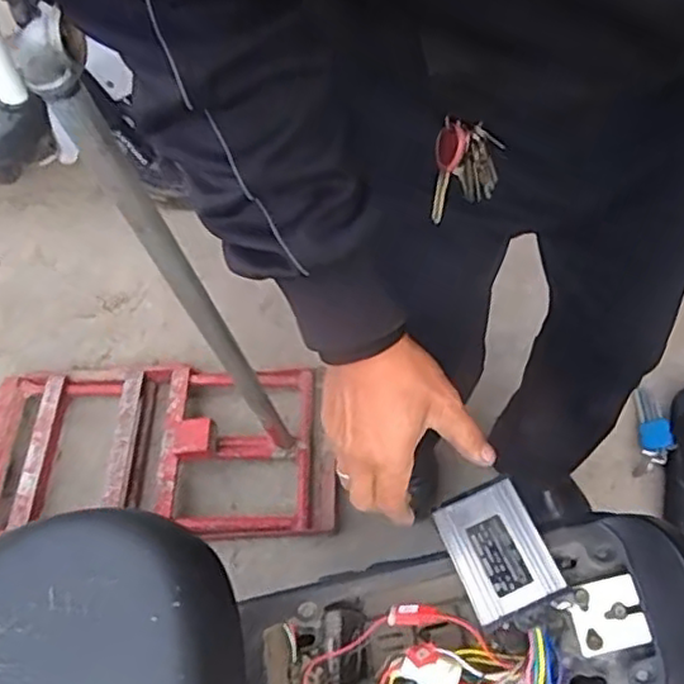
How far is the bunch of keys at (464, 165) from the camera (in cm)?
56.0
